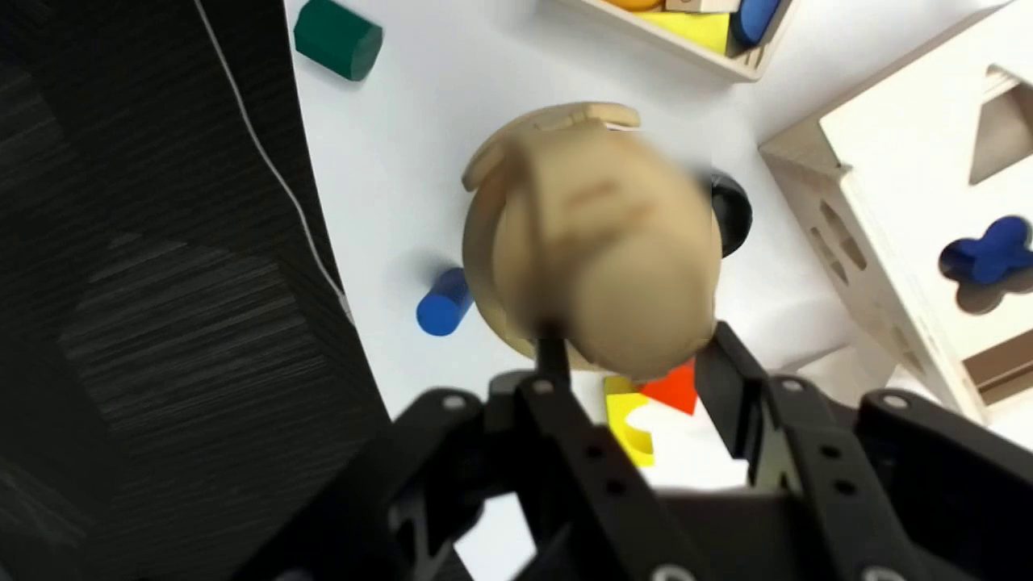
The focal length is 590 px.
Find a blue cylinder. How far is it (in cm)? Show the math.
Position in the image: (446, 303)
Opposite edges: (430, 289), (463, 315)
Size in pixels = √((463 − 430)² + (315 − 289)²) = 42 px
True size ≈ 2.7 cm
Depth = focal length × true size ÷ size in pixels = 590 × 2.7 ÷ 42 = 37.9 cm
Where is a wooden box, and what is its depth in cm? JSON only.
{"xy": [901, 168], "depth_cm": 25.7}
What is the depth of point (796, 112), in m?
0.379
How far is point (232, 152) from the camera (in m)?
1.270
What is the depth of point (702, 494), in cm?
9.6
